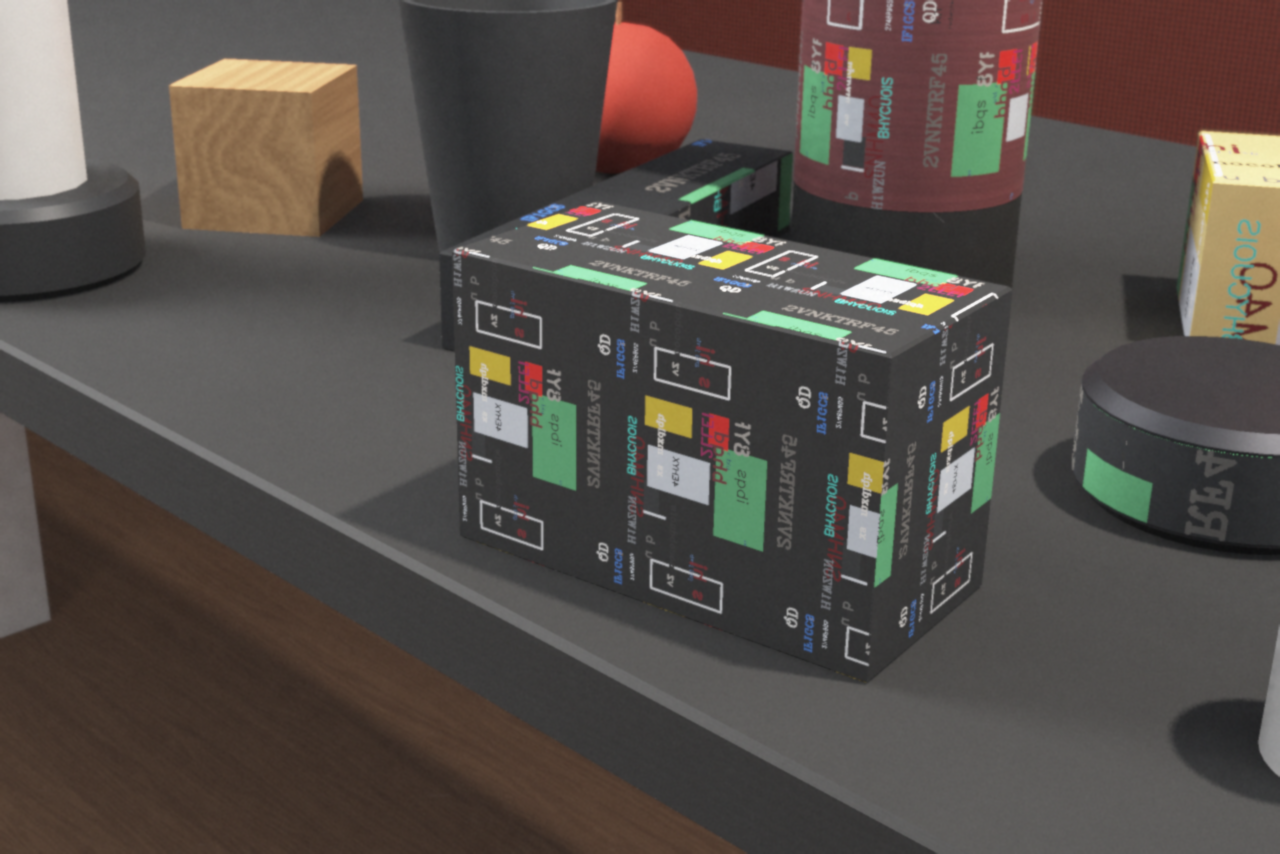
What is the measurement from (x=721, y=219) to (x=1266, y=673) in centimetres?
32.8

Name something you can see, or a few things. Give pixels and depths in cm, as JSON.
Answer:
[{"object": "block", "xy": [267, 146], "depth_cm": 70.7}]

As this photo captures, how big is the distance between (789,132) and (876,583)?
22.50 inches

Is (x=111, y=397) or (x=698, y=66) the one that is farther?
(x=698, y=66)

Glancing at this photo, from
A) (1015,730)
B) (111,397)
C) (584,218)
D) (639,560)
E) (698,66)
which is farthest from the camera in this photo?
(698,66)

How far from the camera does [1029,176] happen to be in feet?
2.739

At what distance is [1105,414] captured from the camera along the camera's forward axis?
46.6 centimetres

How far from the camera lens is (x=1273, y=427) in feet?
1.461

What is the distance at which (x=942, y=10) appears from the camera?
23.28 inches

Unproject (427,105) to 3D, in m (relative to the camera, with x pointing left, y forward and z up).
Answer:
(0.083, 0.663, 0.126)

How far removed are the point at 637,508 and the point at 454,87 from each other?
0.286m

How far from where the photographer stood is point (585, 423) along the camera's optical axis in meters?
0.417

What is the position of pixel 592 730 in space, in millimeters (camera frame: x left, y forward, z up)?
(11, 405, -73)

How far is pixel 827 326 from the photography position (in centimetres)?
37.5

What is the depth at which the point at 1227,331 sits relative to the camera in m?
0.592

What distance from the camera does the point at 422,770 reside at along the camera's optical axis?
1912 millimetres

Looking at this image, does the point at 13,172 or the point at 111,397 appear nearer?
the point at 111,397

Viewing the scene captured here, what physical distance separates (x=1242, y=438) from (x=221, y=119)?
1.454 ft
